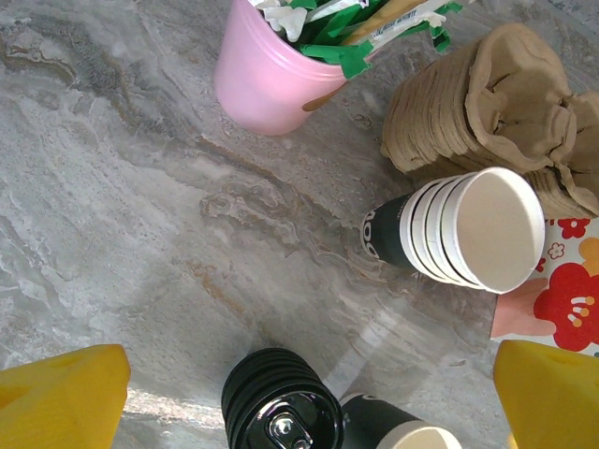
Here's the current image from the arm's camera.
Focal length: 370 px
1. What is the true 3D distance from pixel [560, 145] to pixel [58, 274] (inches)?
~17.3 in
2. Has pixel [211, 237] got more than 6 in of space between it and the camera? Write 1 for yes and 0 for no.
1
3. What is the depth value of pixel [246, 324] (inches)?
~14.1 in
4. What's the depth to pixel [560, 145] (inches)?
~12.2 in
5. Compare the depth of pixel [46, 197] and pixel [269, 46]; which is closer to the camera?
Pixel [269, 46]
